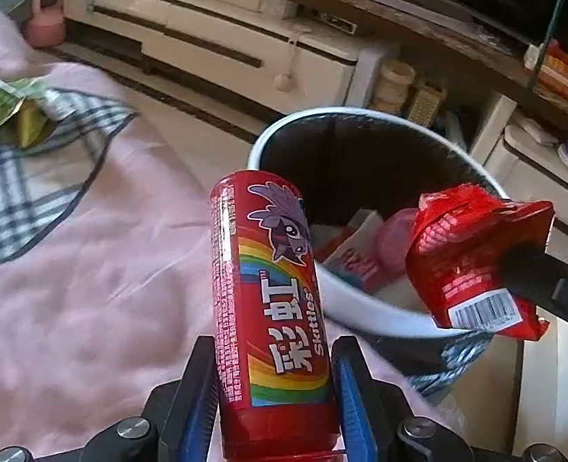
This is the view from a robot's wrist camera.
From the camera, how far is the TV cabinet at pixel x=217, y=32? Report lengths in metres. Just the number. 1.025
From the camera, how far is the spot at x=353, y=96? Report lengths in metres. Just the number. 0.971
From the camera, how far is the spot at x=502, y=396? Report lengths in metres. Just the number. 0.726
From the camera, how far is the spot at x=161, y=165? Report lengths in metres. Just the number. 0.279
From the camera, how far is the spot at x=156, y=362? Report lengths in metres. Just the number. 0.180
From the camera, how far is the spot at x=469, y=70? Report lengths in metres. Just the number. 0.812
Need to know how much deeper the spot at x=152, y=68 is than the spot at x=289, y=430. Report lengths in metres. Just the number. 1.136
